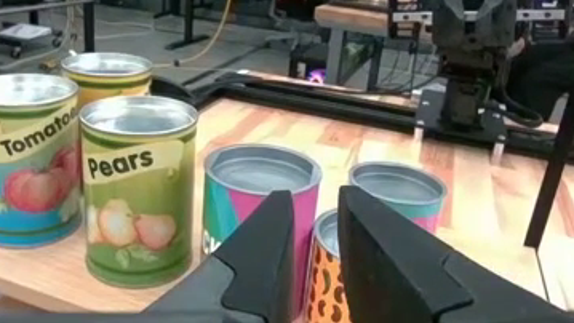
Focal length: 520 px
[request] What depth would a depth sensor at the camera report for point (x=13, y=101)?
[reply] about 29.8 cm
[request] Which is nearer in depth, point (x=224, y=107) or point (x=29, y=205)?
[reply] point (x=29, y=205)
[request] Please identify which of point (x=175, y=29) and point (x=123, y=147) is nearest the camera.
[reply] point (x=123, y=147)
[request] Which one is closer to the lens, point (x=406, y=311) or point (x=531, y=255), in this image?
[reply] point (x=406, y=311)
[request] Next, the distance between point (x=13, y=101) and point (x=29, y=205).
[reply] about 7.0 cm
